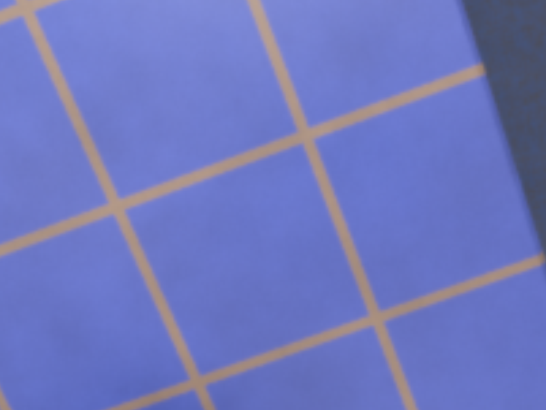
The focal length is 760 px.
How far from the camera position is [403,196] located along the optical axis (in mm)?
211

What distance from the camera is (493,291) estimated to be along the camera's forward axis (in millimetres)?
213

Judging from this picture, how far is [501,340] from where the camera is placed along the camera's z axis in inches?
8.49

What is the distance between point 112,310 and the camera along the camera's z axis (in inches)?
8.88

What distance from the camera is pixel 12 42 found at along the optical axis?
0.214 meters
